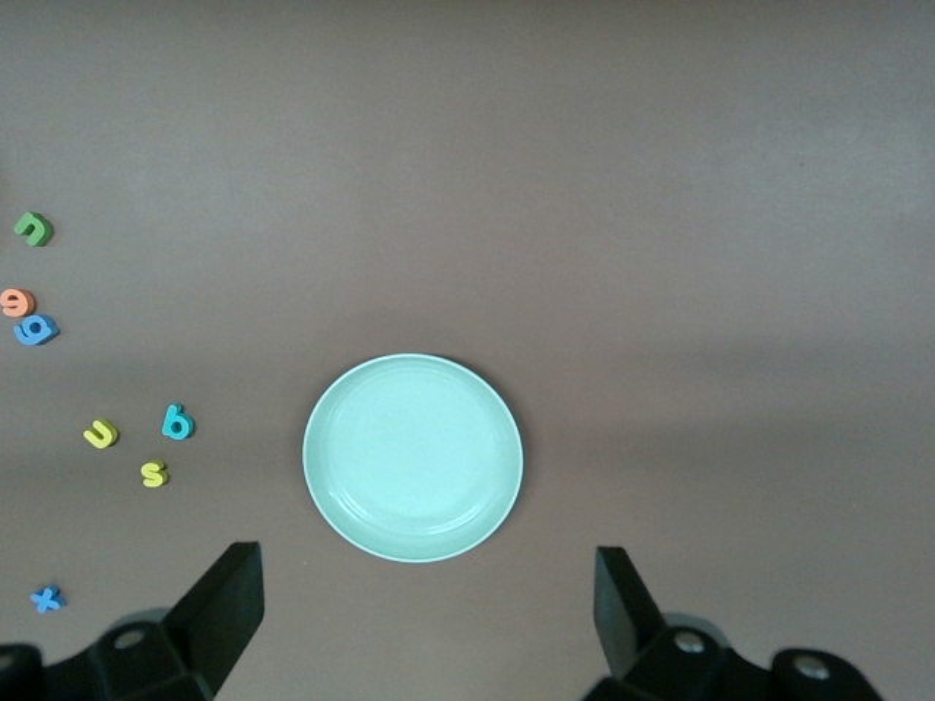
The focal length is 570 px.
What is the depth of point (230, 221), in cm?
49.8
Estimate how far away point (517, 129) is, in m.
0.473
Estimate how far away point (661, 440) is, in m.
0.518
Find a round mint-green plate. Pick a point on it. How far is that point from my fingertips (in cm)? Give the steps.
Where the fingertips would meet: at (433, 558), depth ≈ 16.4 cm
Round mint-green plate: at (414, 457), depth ≈ 52.7 cm
Forward = object depth - fingertip depth = 52.7 - 16.4 = 36.3 cm
Right of the fingertips ≈ -4.2 cm
Down from the fingertips ≈ 3.8 cm
Total distance = √(forward² + right² + down²) = √(36.3² + (-4.2)² + 3.8²) = 36.7 cm
